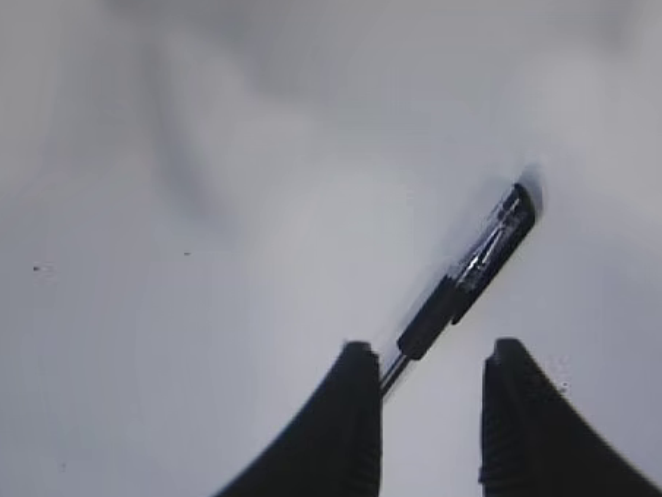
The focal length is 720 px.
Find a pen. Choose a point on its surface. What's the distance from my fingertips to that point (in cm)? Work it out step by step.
Where the fingertips would meet: pixel (427, 360), depth ≈ 12.1 cm
Pen: pixel (461, 284), depth ≈ 22.9 cm
Ahead = object depth − fingertip depth = 22.9 − 12.1 = 10.8 cm
Right of the fingertips ≈ 1.0 cm
Down from the fingertips ≈ -0.2 cm
Total distance = √(ahead² + right² + down²) = √(10.8² + 1.0² + (-0.2)²) = 10.8 cm
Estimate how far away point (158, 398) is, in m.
0.272
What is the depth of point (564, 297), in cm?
23.2
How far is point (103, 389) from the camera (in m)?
0.276
